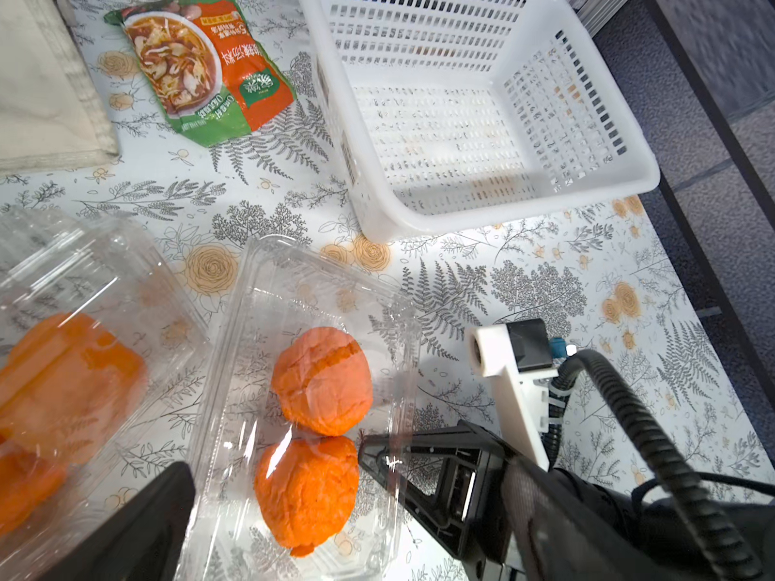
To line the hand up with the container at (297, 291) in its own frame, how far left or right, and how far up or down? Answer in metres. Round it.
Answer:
left 0.04, down 0.04
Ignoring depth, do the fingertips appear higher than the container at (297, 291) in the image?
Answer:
no
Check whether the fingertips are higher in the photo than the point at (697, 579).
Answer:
yes
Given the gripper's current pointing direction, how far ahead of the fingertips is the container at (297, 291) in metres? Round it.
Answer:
0.19
